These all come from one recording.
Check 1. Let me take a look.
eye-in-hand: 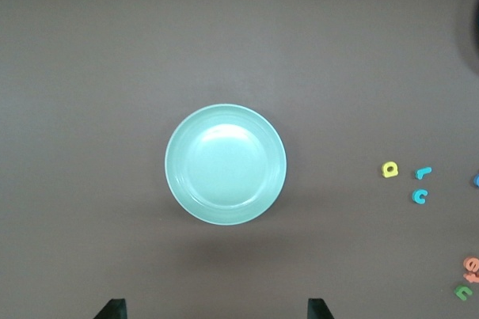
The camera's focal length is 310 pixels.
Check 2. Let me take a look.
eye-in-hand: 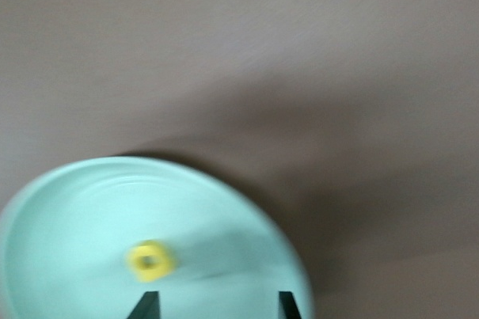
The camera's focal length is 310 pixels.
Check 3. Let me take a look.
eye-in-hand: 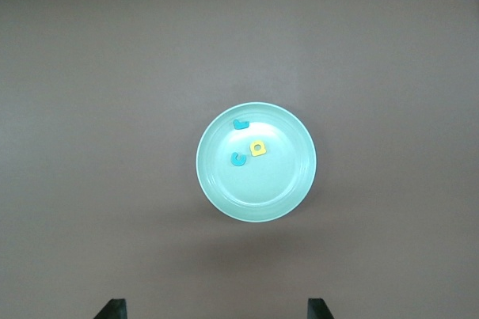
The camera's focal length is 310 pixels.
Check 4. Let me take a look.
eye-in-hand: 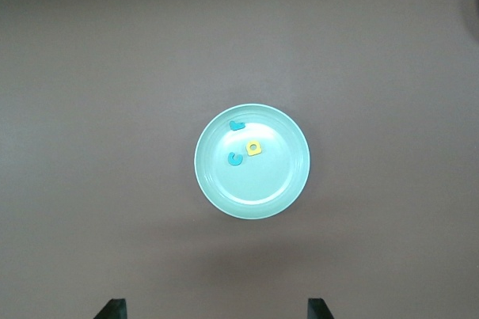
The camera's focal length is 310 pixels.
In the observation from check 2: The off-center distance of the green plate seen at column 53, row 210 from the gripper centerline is 4.1 inches left.
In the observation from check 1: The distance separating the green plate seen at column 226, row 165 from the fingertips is 14.6 inches.
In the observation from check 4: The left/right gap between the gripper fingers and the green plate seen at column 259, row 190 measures 1.9 inches right.
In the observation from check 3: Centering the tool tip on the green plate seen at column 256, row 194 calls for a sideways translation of 1.6 inches right.
